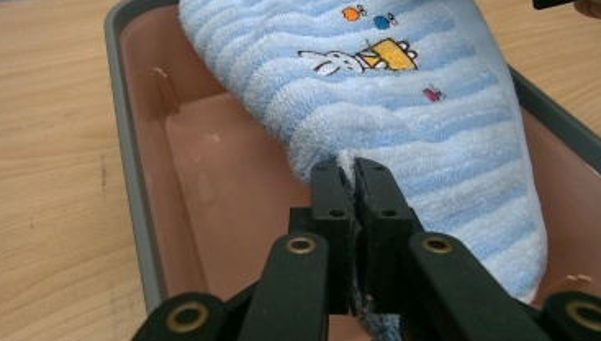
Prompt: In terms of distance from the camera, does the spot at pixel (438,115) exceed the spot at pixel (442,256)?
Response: yep

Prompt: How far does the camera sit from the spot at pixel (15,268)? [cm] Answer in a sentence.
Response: The distance between the lens and the spot at pixel (15,268) is 20.8 centimeters.

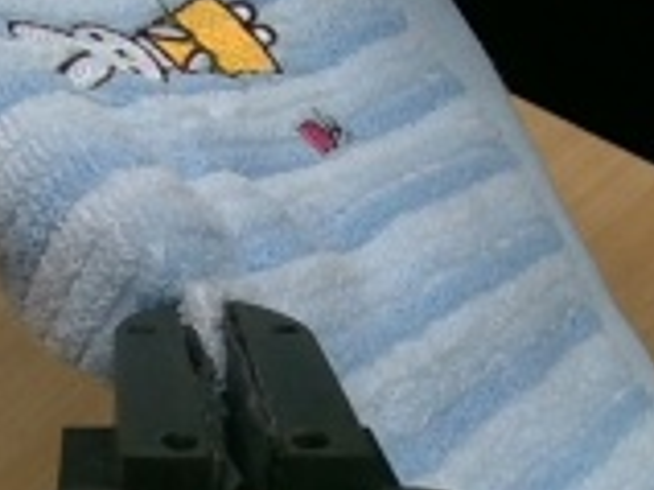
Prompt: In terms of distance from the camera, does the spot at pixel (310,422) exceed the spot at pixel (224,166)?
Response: nope

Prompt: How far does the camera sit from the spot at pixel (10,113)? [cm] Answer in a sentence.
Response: The distance between the lens and the spot at pixel (10,113) is 12.0 centimeters.

